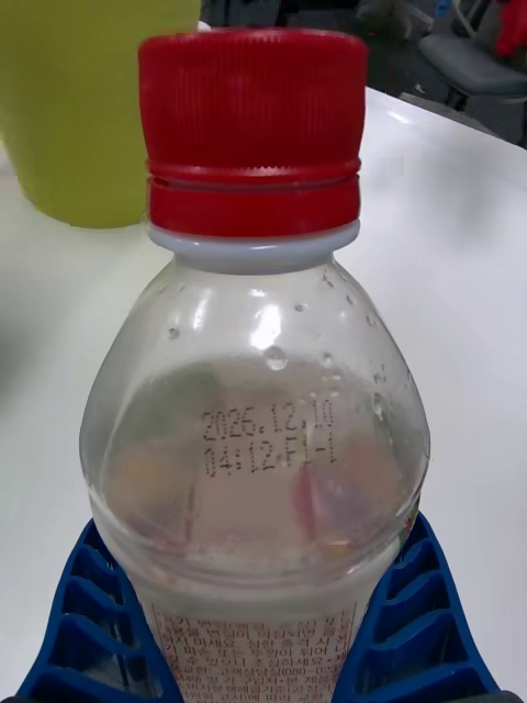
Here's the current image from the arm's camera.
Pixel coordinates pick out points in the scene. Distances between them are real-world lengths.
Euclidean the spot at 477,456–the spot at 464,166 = 0.483 meters.
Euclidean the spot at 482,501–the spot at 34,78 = 0.457 meters.
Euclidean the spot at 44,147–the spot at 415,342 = 0.370 meters.
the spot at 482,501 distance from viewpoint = 0.335 meters.
